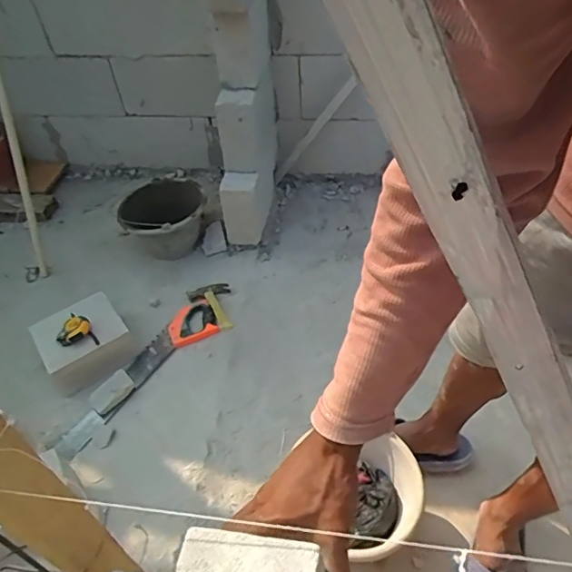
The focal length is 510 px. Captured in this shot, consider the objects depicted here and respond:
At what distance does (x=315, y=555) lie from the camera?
35.8 centimetres

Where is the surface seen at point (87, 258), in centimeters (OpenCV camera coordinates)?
(-59.1, -8.3, 151.8)

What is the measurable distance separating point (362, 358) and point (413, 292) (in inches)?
2.57

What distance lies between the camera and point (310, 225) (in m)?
1.575

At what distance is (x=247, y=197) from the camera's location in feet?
4.495

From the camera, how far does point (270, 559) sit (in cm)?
35.7

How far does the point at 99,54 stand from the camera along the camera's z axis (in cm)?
149.4

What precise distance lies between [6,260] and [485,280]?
1.599 metres

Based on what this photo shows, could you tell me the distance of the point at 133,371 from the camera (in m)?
1.206

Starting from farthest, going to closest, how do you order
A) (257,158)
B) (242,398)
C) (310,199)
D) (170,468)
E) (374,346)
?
(310,199) > (257,158) > (242,398) > (170,468) > (374,346)

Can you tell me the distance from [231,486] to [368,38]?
101.3 cm

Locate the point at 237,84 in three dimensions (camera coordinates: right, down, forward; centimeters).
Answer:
(-12.3, -51.1, 129.4)

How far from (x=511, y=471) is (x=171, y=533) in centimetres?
66.5

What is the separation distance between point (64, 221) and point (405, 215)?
4.908ft

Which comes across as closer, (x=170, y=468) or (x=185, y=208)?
(x=170, y=468)

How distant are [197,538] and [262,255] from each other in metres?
1.143

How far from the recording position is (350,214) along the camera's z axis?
155.9 cm

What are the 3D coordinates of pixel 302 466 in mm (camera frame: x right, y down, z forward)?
(14, 148, 419)

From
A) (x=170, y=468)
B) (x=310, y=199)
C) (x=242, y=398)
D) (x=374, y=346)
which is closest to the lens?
(x=374, y=346)

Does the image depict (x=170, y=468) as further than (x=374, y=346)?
Yes

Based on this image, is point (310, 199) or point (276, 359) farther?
point (310, 199)

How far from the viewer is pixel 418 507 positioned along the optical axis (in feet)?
2.796

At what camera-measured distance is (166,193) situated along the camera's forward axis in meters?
1.427
